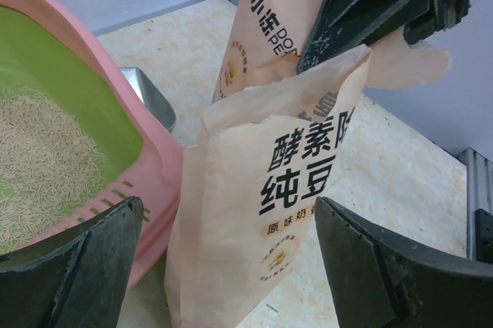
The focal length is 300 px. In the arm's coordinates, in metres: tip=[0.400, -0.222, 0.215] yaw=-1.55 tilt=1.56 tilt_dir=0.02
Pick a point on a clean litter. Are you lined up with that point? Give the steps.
Clean litter: pixel (34, 152)
Spot straight below the gripper: (227, 204)
Gap right in the picture ~ -0.176 m
Gap up in the picture ~ 0.141 m
Picture right, in the arm's axes = (cos(yaw), sin(yaw)) = (cos(-1.55), sin(-1.55)) = (0.021, -1.000)
Picture up, in the arm's axes = (-sin(yaw), cos(yaw)) = (1.000, 0.021)
Move = gap right * picture right + gap up * picture up = -0.176 * (0.021, -1.000) + 0.141 * (1.000, 0.021) = (0.137, 0.179) m
Target = tip + move = (0.400, -0.222) + (0.137, 0.179) = (0.537, -0.043) m
Length of the move = sqrt(0.137**2 + 0.179**2) = 0.225 m
Lined up (within 0.02 m)? 0.225 >= 0.02, so no
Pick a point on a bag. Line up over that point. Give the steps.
Bag: pixel (255, 207)
Spot straight below the gripper: (227, 204)
Gap right in the picture ~ 0.017 m
Gap up in the picture ~ 0.005 m
Picture right, in the arm's axes = (cos(yaw), sin(yaw)) = (cos(-1.55), sin(-1.55)) = (0.021, -1.000)
Picture up, in the arm's axes = (-sin(yaw), cos(yaw)) = (1.000, 0.021)
Move = gap right * picture right + gap up * picture up = 0.017 * (0.021, -1.000) + 0.005 * (1.000, 0.021) = (0.005, -0.017) m
Target = tip + move = (0.400, -0.222) + (0.005, -0.017) = (0.405, -0.239) m
Length of the move = sqrt(0.005**2 + (-0.017)**2) = 0.018 m
Lined up before the move (within 0.02 m)? 0.018 < 0.02, so yes
